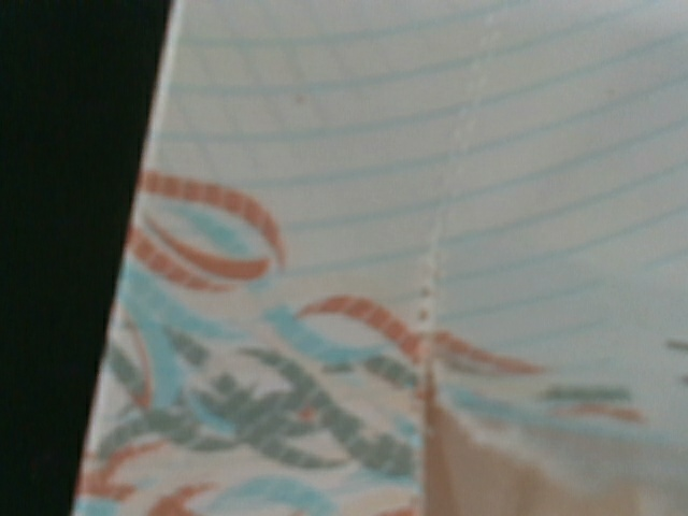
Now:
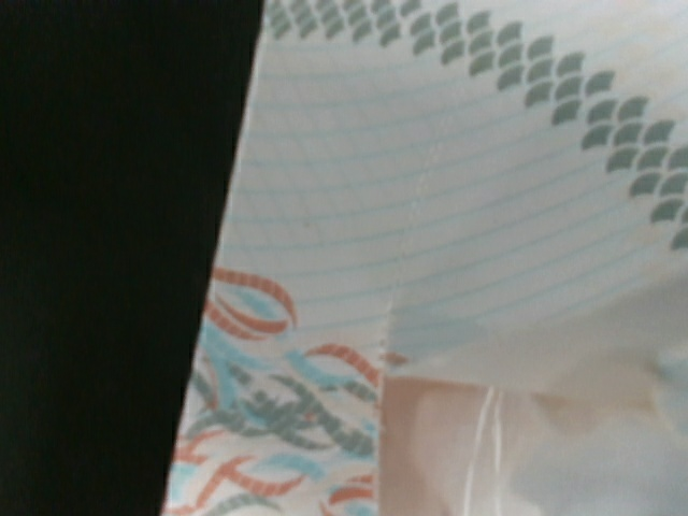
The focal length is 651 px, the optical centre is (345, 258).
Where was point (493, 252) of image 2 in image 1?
[603, 141]
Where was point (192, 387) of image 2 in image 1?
[108, 371]
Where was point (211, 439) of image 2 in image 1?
[141, 457]
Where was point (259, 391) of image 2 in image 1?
[223, 376]
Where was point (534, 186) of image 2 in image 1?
[667, 35]
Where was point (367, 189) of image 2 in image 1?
[398, 39]
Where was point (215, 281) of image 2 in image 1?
[145, 193]
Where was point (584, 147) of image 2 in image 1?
out of view
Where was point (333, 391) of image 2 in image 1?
[347, 373]
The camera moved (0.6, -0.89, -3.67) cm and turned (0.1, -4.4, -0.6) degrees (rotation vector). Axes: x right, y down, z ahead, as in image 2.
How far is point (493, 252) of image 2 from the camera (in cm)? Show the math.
In image 1: (603, 141)
Lens distortion: small
With the camera's turn undone = (603, 141) rotated by (-0.1, 4.4, 0.6) degrees = (664, 141)
Disparity in x = 664 − 493 = 171 px
Pixels from centre = 664 − 345 = 319 px
Depth = (focal length × move right − pixels from centre × move ahead) / disparity = (651 × 0.6 − 319 × (-3.67)) / 171 = (390.6 − (-1170.73)) / 171 = 1561.33 / 171 = 9.1 cm
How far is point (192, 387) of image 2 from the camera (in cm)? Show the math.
In image 1: (108, 371)
Lens distortion: small
With the camera's turn undone = (108, 371) rotated by (-0.1, 4.4, 0.6) degrees = (162, 367)
Disparity in x = 162 − 192 = -30 px
Pixels from centre = 162 − 345 = -183 px
Depth = (focal length × move right − pixels from centre × move ahead) / disparity = (651 × 0.6 − (-183) × (-3.67)) / (-30) = (390.6 − 671.61) / (-30) = -281.01 / (-30) = 9.4 cm
